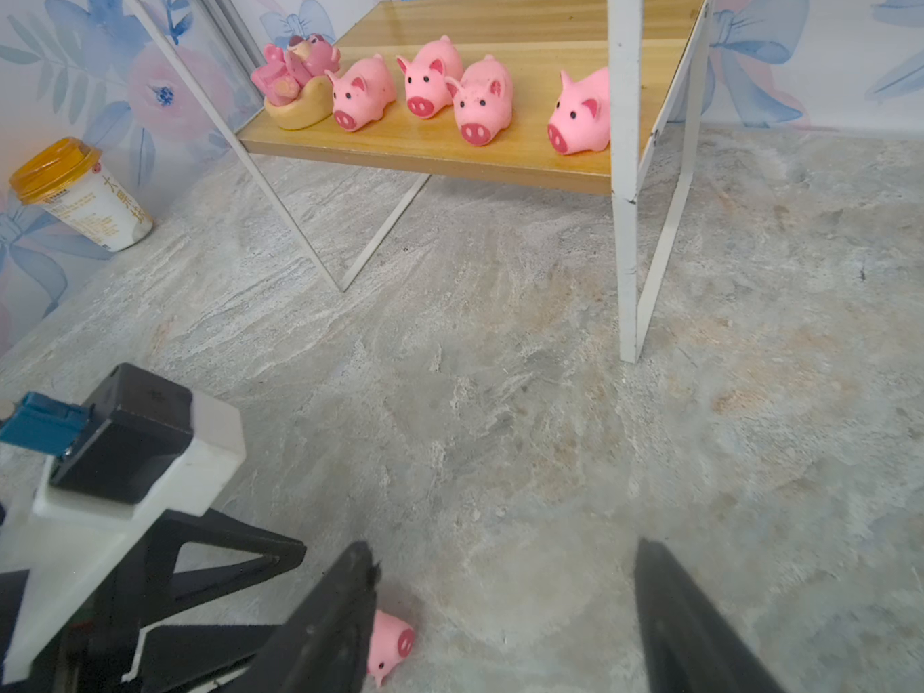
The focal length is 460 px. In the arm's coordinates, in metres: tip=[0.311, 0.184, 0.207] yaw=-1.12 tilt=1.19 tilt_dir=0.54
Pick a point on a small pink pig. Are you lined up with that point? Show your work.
Small pink pig: at (437, 62)
Going straight down, the gripper lands at: (592, 668)
Gap right in the image ≈ -0.047 m
Gap up in the image ≈ 0.255 m
Image right, in the arm's axes = (cos(yaw), sin(yaw)) = (cos(-1.12), sin(-1.12)) = (0.436, -0.900)
Image up, in the arm's axes = (-sin(yaw), cos(yaw)) = (0.900, 0.436)
Move = gap right · image right + gap up · image up = -0.047 · (0.436, -0.900) + 0.255 · (0.900, 0.436) = (0.209, 0.153) m
Target = tip + move = (0.311, 0.184) + (0.209, 0.153) = (0.520, 0.337) m
Distance to move = √(0.209² + 0.153²) = 0.259 m
Lined up (within 0.02 m)? 0.259 ≥ 0.02, so no
